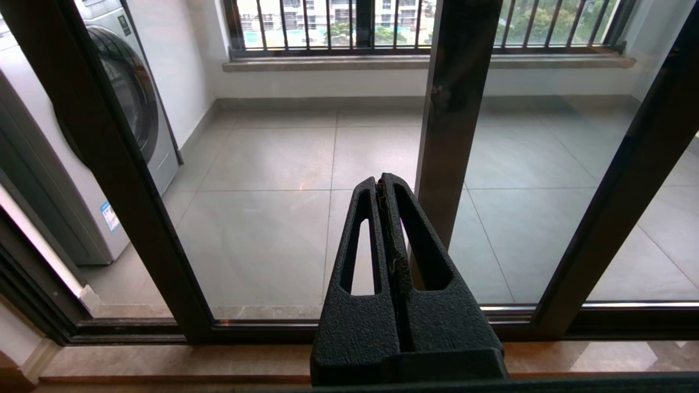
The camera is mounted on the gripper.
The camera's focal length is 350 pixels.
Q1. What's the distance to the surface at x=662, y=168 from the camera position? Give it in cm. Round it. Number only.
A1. 46

